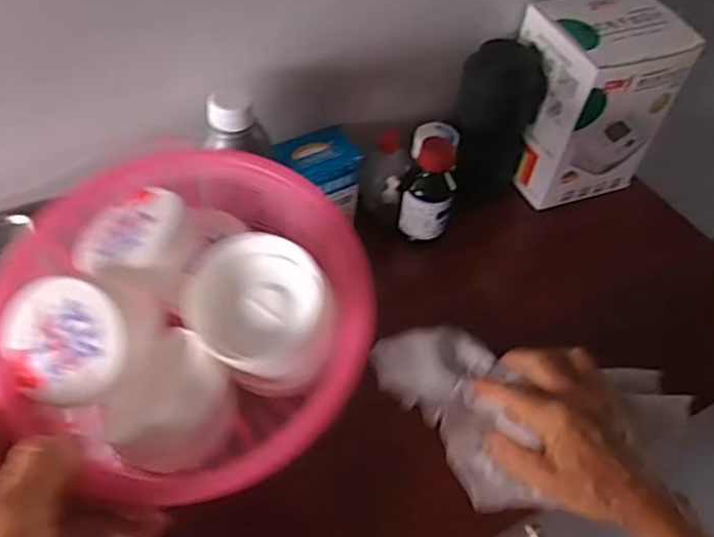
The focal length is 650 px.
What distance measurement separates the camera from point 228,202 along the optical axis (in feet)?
1.138

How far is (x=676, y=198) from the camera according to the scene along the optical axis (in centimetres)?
121.2

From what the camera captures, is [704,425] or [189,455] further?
[704,425]

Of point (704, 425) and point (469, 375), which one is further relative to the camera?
point (704, 425)

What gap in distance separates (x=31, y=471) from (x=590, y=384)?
35.8cm

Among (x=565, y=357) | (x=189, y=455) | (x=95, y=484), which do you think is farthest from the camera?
(x=565, y=357)

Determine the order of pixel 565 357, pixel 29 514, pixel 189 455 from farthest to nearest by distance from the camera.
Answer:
pixel 565 357 > pixel 189 455 > pixel 29 514

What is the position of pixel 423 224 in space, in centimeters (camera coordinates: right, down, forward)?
(5.8, -3.8, 57.0)

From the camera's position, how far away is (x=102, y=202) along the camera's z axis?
337 millimetres

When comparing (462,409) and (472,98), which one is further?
(472,98)

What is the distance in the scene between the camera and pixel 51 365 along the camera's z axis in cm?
28.3

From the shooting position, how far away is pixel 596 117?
1.815ft

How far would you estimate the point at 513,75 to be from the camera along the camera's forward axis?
55.0 centimetres

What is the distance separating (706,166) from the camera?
3.755 feet

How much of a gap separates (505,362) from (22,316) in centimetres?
33.2

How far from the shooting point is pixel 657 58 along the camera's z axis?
0.531 m

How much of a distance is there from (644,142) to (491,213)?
0.156 meters

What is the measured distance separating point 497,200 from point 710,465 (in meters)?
1.099

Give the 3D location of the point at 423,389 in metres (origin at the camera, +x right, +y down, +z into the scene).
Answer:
(0.049, 0.090, 0.489)

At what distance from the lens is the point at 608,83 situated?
52.6cm

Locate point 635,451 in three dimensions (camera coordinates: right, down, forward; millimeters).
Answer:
(184, 120, 435)

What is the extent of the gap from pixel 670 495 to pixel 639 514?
26mm

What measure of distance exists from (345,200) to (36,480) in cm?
36.7
